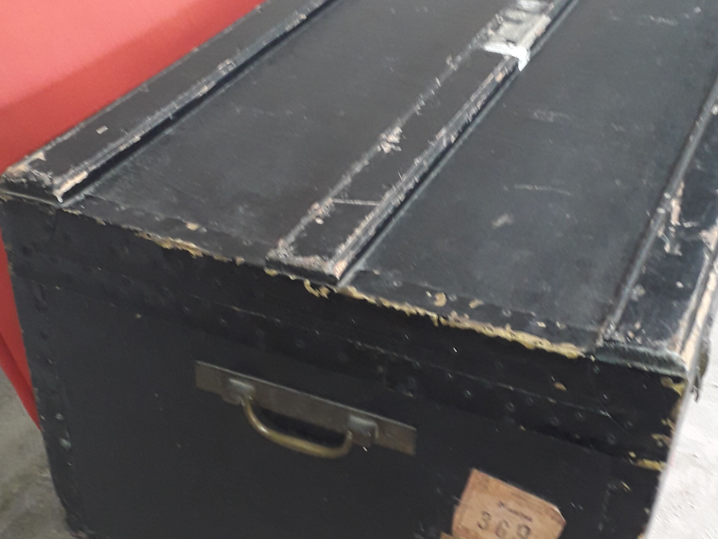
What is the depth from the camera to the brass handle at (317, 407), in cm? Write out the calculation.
Opposite edges: (196, 385), (414, 452)
Physical size across the view ≈ 16.5 cm
Size in the image = √((414 - 196)² + (452 - 385)²) = 228 px
Focal length ≈ 1040 px
Depth = focal length × physical size / size in the image = 1040 × 16.5 / 228 = 75.3 cm
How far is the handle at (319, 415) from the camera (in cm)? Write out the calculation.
Opposite edges: (197, 387), (414, 453)
Physical size across the view ≈ 16.4 cm
Size in the image = √((414 - 197)² + (453 - 387)²) = 227 px
Depth = focal length × physical size / size in the image = 1040 × 16.4 / 227 = 75.1 cm
